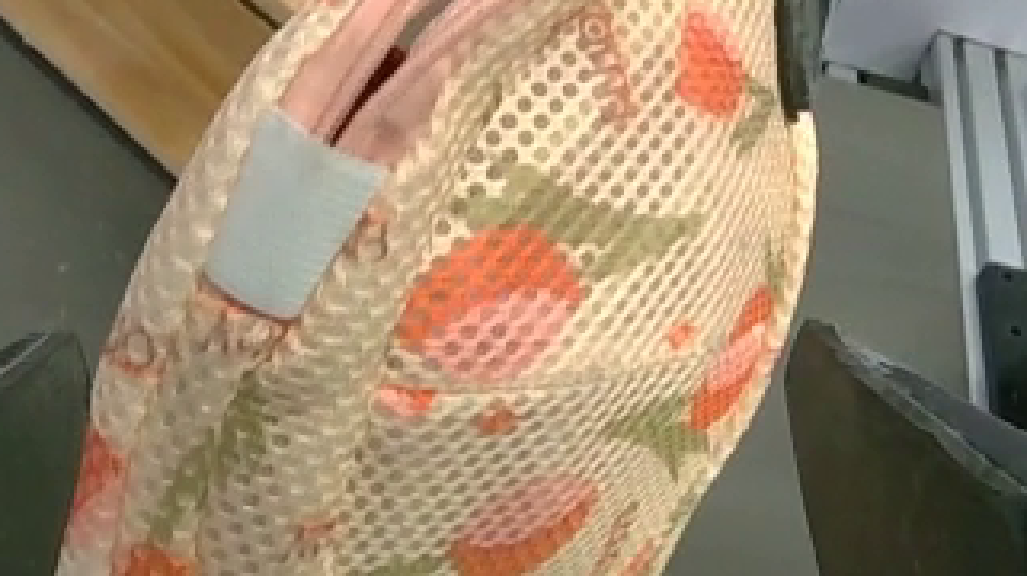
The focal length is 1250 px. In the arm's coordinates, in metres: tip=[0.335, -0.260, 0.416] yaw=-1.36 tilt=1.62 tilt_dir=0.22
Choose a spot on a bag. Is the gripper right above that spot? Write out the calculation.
Bag: pixel (439, 360)
Spot straight below the gripper: (396, 531)
Gap right in the picture: about 0.003 m
Gap up in the picture: about 0.014 m
Picture right, in the arm's axes = (cos(yaw), sin(yaw)) = (cos(-1.36), sin(-1.36)) = (0.209, -0.978)
Picture up, in the arm's axes = (-sin(yaw), cos(yaw)) = (0.978, 0.209)
Move = gap right * picture right + gap up * picture up = 0.003 * (0.209, -0.978) + 0.014 * (0.978, 0.209) = (0.014, 0.000) m
Goal = tip + move = (0.335, -0.260) + (0.014, 0.000) = (0.349, -0.260) m
Length of the move = sqrt(0.014^2 + 0.000^2) = 0.014 m
Lined up (within 0.02 m)? 0.014 < 0.02, so yes
